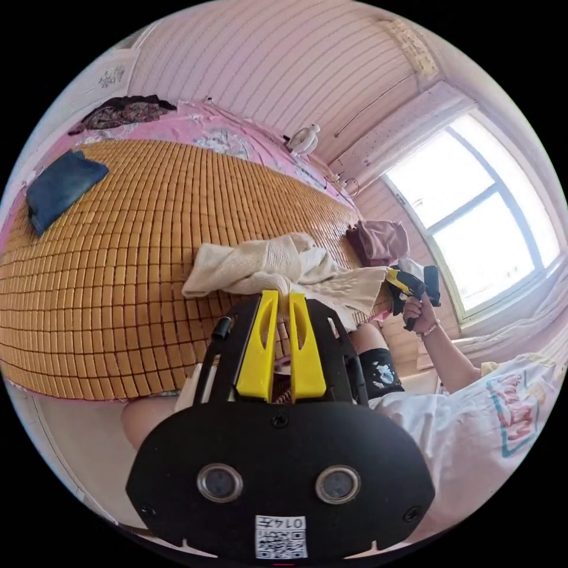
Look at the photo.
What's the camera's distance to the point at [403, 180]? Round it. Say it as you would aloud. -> one hundred fifty centimetres
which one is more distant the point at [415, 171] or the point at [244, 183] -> the point at [415, 171]
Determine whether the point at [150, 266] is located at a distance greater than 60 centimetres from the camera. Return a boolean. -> false
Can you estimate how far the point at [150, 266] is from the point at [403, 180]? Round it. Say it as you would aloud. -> two hundred fifty-one centimetres
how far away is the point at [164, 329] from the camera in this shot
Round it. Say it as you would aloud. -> twenty-six centimetres
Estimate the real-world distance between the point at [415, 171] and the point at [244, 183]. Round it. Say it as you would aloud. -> two hundred twenty centimetres
